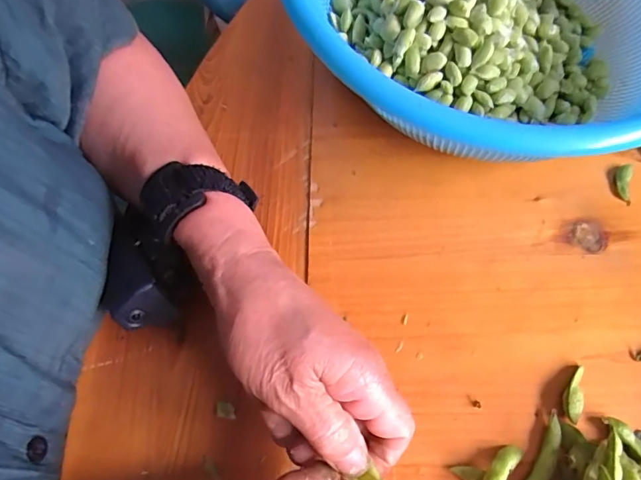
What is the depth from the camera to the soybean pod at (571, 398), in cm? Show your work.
Edges: (575, 365), (575, 425)
Actual size across the line of sight ≈ 3.6 cm
Size in the image = 425 - 365 = 60 px
Focal length ≈ 450 px
Depth = focal length · actual size / size in the image = 450 · 3.6 / 60 = 27.0 cm
